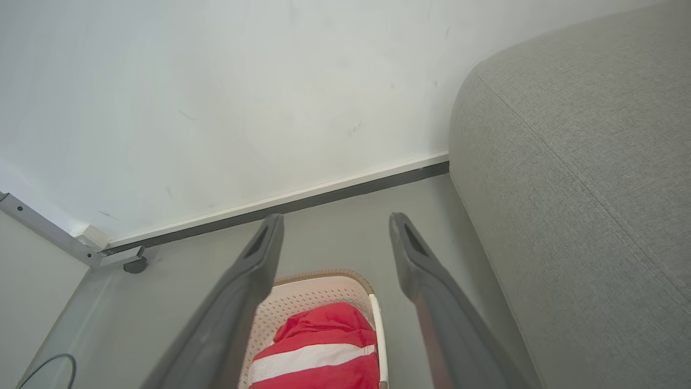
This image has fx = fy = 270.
estimated depth of the point at (441, 332): 6.4 cm
nearest to cam (the point at (517, 225)|the basket at (319, 294)): the point at (517, 225)
measured distance the basket at (319, 294) to the point at (441, 332): 42.6 cm
camera depth of the clothing at (319, 346): 40.0 cm
the point at (187, 94) camera depth: 54.2 cm
the point at (317, 95) ↔ the clothing at (319, 346) distance: 46.7 cm
the point at (240, 302)-the point at (317, 95) closer to camera: the point at (240, 302)
